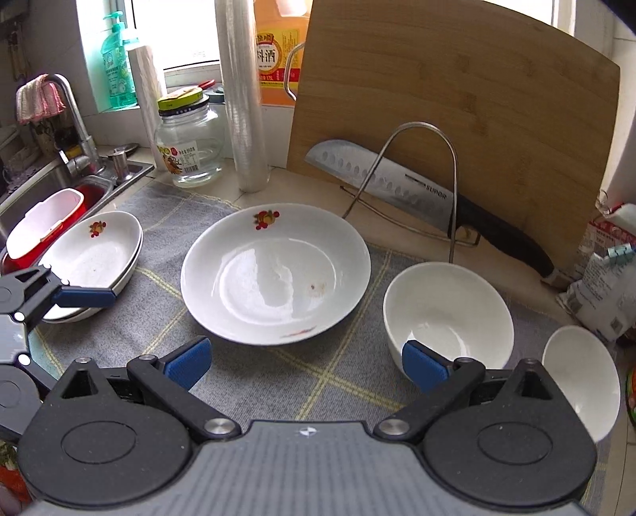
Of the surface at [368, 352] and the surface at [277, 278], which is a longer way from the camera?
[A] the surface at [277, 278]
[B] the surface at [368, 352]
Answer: [A]
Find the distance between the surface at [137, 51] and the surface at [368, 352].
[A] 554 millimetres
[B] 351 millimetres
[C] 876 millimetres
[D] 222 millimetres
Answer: [A]
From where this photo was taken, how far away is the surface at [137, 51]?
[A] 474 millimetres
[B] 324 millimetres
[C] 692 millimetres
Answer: [B]
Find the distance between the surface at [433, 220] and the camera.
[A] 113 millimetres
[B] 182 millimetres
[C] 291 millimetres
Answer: [C]
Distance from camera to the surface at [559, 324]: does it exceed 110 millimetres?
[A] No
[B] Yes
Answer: [B]
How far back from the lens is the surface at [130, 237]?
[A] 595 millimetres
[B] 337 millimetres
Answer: [B]
